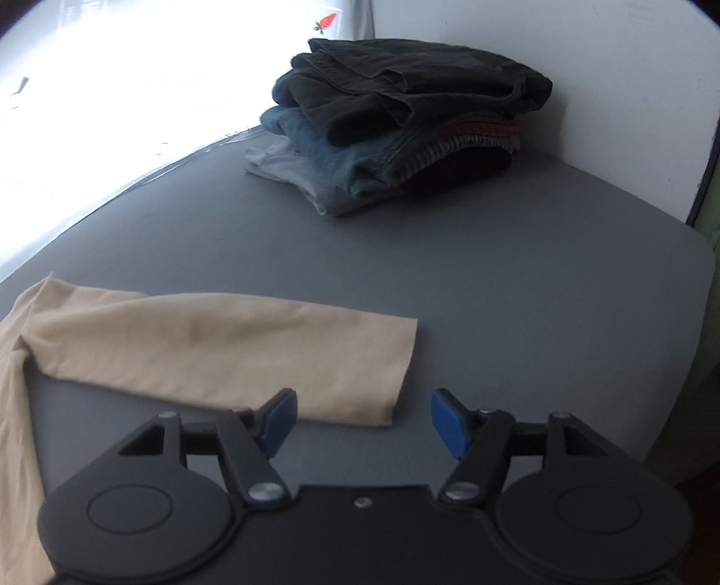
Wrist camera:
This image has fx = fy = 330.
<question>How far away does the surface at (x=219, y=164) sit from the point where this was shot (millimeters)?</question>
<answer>About 486 mm from the camera.</answer>
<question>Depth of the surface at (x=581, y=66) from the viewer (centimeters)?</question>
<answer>About 30.5 cm.</answer>
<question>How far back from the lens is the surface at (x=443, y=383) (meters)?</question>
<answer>Maybe 0.194 m.</answer>
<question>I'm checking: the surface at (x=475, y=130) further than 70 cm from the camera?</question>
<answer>no</answer>
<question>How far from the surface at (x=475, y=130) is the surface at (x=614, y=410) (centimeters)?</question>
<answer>Approximately 31.8 cm.</answer>
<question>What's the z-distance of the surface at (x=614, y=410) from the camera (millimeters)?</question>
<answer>It's 165 mm away.</answer>
